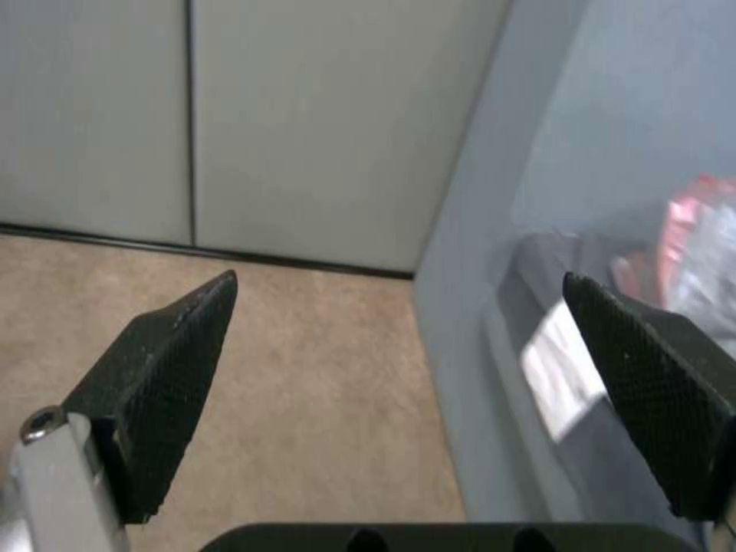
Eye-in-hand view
Camera distance of the point at (300, 152) in centimetres?

Maybe 60.7 centimeters.

Could you tell me how far apart the point at (530, 441) and the point at (116, 185) really are in centimetres?

I get 64.2 centimeters.

camera to the point at (116, 185) distance pls
Answer in centimetres.

It's 58.4 centimeters away.

What's the as-the-crow-flies distance from the point at (300, 152) to the point at (85, 315) in centimetres?

Around 36.2 centimeters.

